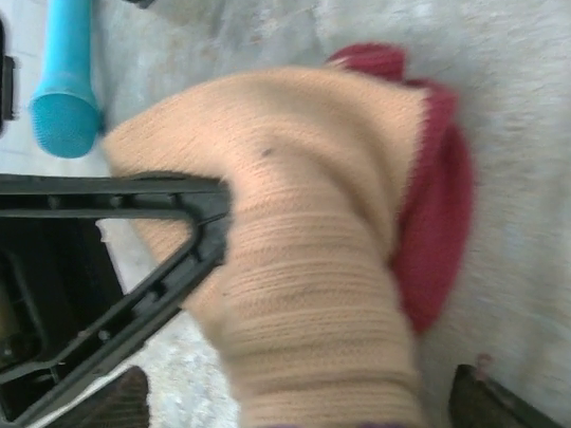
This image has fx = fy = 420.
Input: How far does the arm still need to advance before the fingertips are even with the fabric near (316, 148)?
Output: 0.013 metres
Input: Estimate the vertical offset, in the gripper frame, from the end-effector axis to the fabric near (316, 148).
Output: 0.053 metres up
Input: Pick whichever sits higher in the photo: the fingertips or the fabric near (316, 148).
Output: the fabric near (316, 148)
